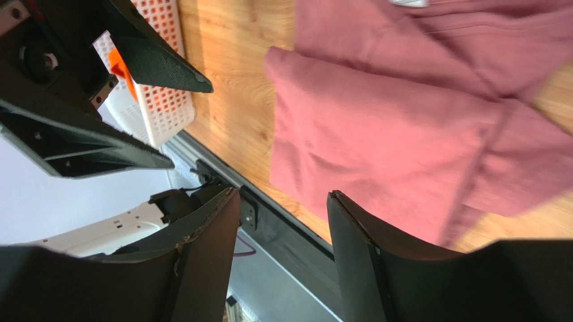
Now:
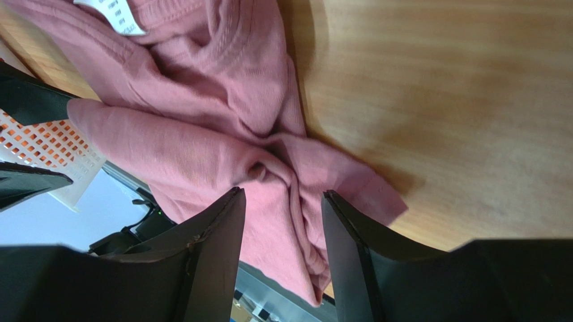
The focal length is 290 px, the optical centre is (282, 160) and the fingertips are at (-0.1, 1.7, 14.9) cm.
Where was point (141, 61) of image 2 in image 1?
[410, 23]
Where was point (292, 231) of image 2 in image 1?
[459, 189]
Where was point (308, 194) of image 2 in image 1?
[496, 158]
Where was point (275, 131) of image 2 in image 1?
[510, 96]
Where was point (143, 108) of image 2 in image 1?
[349, 63]
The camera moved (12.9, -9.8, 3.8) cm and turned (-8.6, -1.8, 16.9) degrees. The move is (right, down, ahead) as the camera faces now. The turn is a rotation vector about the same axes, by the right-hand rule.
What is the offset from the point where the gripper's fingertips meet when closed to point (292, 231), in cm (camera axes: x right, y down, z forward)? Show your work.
Match in image 1: (459, 189)
Lens distortion: small
With the camera's turn undone = (459, 189) rotated by (8.6, 1.8, -16.9) degrees = (468, 90)
Shift in x = 468 − 292 = 176 px
Pixels from centre = 468 − 282 = 186 px
Depth = (focal length × move right − pixels from centre × move ahead) / shift = (290 × 12.9 − 186 × 3.8) / 176 = (3741 − 706.8) / 176 = 3034.2 / 176 = 17.2 cm
Right of the camera = (x − centre x) × depth / focal length = (292 − 282) × 17.2 / 290 = 0.6 cm
Down from the camera = (y − centre y) × depth / focal length = (231 − 160) × 17.2 / 290 = 4.2 cm
Offset = (right, down, depth) − fingertips = (0.6, 4.2, 17.2) − (-0.1, 1.7, 14.9) = (0.7, 2.5, 2.3) cm
Would closing now pinch that exact spot? no
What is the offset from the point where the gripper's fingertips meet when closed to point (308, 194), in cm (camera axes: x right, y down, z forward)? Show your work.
Match in image 1: (496, 158)
Lens distortion: small
With the camera's turn undone = (496, 158) rotated by (8.6, 1.8, -16.9) degrees = (500, 47)
Shift in x = 500 − 308 = 192 px
Pixels from centre = 500 − 282 = 218 px
Depth = (focal length × move right − pixels from centre × move ahead) / shift = (290 × 12.9 − 218 × 3.8) / 192 = (3741 − 828.4) / 192 = 2912.6 / 192 = 15.2 cm
Right of the camera = (x − centre x) × depth / focal length = (308 − 282) × 15.2 / 290 = 1.4 cm
Down from the camera = (y − centre y) × depth / focal length = (194 − 160) × 15.2 / 290 = 1.8 cm
Offset = (right, down, depth) − fingertips = (1.4, 1.8, 15.2) − (-0.1, 1.7, 14.9) = (1.5, 0.1, 0.3) cm
Would closing now pinch that exact spot? yes
